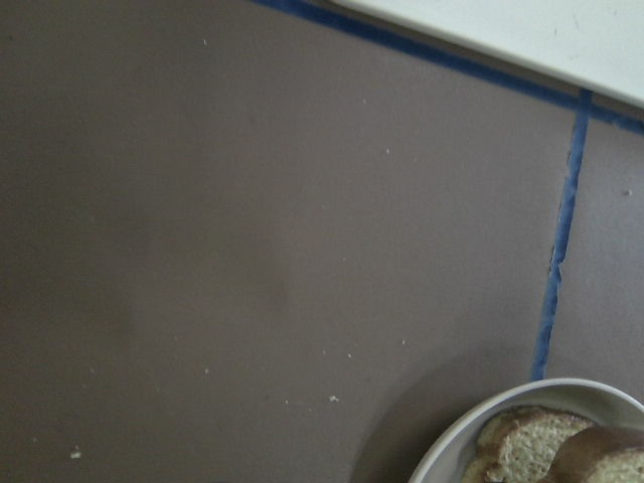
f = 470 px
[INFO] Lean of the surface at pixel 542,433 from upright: 84°
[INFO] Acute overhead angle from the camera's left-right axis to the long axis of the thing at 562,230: 78°
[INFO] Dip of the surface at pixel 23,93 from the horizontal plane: 0°
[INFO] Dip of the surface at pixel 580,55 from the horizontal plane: 1°
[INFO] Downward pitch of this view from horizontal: 76°
